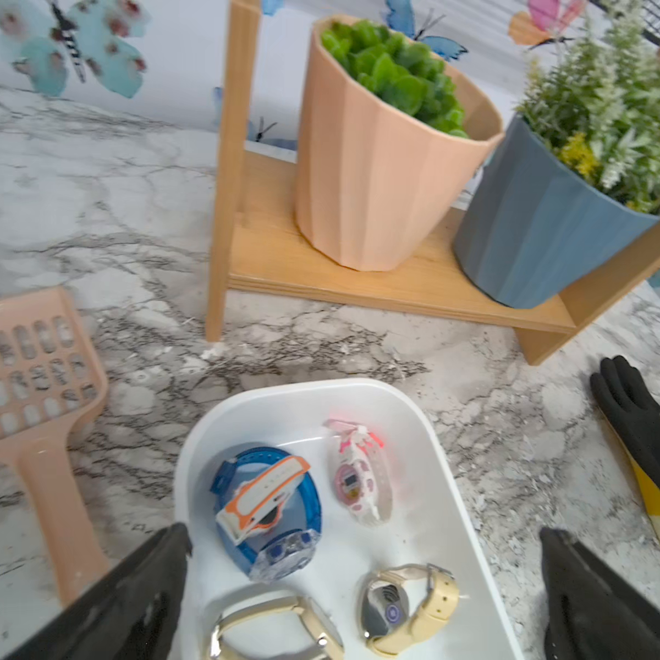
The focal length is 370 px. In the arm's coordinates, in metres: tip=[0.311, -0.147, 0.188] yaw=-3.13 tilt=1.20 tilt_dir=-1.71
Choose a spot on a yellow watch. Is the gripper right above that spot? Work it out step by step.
Yellow watch: pixel (386, 612)
Spot straight below the gripper: (259, 613)
Gap right in the picture ≈ 0.079 m
Gap up in the picture ≈ 0.003 m
Picture right, in the arm's axes = (cos(yaw), sin(yaw)) = (cos(-3.13), sin(-3.13)) = (-1.000, -0.012)
Picture up, in the arm's axes = (-sin(yaw), cos(yaw)) = (0.012, -1.000)
Move = gap right × picture right + gap up × picture up = 0.079 × (-1.000, -0.012) + 0.003 × (0.012, -1.000) = (-0.079, -0.004) m
New position = tip + move = (0.311, -0.147) + (-0.079, -0.004) = (0.232, -0.151) m
Distance to move = √((-0.079)² + (-0.004)²) = 0.079 m
Lined up (within 0.02 m)? 0.079 ≥ 0.02, so no
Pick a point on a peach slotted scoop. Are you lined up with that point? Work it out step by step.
Peach slotted scoop: pixel (1, 377)
Spot straight below the gripper: (259, 613)
Gap right in the picture ≈ -0.183 m
Gap up in the picture ≈ 0.112 m
Picture right, in the arm's axes = (cos(yaw), sin(yaw)) = (cos(-3.13), sin(-3.13)) = (-1.000, -0.012)
Picture up, in the arm's axes = (-sin(yaw), cos(yaw)) = (0.012, -1.000)
Move = gap right × picture right + gap up × picture up = -0.183 × (-1.000, -0.012) + 0.112 × (0.012, -1.000) = (0.184, -0.110) m
New position = tip + move = (0.311, -0.147) + (0.184, -0.110) = (0.495, -0.257) m
Distance to move = √(0.184² + (-0.110)²) = 0.214 m
Lined up (within 0.02 m)? 0.214 ≥ 0.02, so no
